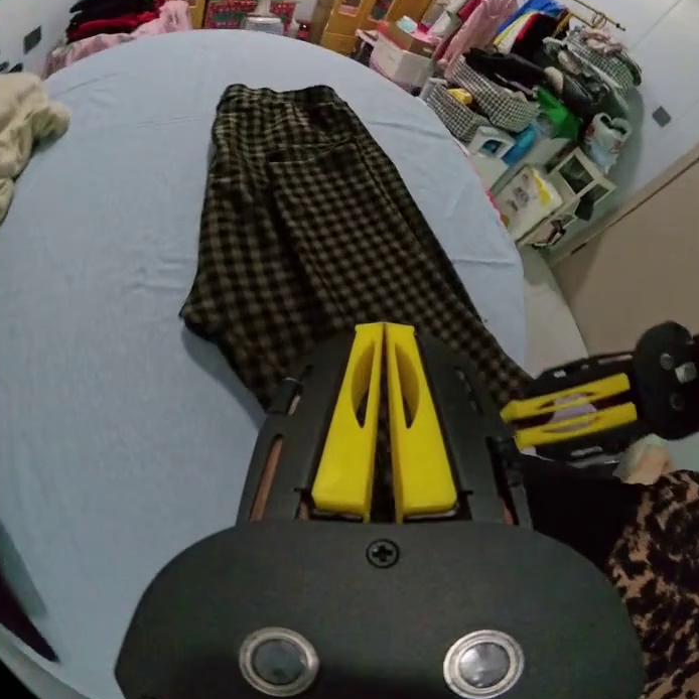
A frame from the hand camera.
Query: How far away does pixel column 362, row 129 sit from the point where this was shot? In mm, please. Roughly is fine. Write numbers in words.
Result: four hundred two millimetres
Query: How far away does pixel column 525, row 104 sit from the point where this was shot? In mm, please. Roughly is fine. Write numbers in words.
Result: nine hundred ninety-four millimetres
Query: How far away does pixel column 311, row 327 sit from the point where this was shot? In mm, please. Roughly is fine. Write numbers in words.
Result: two hundred ninety-nine millimetres
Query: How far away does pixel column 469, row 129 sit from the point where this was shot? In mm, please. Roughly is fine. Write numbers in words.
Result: one thousand one hundred eighty millimetres
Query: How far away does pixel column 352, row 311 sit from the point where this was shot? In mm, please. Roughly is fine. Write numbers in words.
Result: three hundred sixteen millimetres
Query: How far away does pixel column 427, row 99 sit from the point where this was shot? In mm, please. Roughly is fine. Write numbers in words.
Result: one thousand three hundred fourteen millimetres
